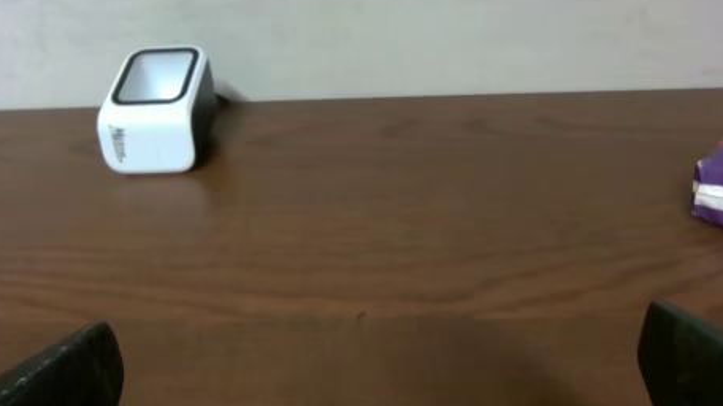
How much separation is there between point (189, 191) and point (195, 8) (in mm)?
213

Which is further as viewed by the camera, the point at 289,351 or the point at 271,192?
the point at 271,192

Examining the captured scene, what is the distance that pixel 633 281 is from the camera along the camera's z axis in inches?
13.46

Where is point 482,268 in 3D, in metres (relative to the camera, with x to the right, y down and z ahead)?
(0.084, 0.045, 0.360)

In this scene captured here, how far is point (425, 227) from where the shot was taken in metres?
0.403

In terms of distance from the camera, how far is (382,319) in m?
0.328

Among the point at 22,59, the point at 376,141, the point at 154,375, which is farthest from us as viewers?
the point at 22,59

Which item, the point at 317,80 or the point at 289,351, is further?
the point at 317,80

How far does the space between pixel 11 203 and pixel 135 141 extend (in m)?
0.126

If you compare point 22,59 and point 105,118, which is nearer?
point 105,118

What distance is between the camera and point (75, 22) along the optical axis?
1.822 feet

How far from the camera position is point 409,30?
548 mm

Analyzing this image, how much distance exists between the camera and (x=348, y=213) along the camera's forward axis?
1.385 feet

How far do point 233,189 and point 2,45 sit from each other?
1.173 ft

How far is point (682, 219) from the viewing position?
0.392 metres

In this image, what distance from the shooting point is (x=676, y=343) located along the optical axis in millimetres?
86

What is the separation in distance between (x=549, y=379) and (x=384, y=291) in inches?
4.50

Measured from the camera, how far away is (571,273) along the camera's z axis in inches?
13.81

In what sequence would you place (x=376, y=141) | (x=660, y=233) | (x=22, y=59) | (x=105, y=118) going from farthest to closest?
(x=22, y=59)
(x=376, y=141)
(x=105, y=118)
(x=660, y=233)

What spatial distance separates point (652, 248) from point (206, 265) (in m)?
0.322

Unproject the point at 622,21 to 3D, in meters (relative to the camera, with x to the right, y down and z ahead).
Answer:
(0.281, -0.195, 0.535)

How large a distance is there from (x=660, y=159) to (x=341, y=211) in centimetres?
29.8

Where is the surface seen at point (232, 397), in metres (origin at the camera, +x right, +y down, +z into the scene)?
(-0.071, 0.106, 0.288)
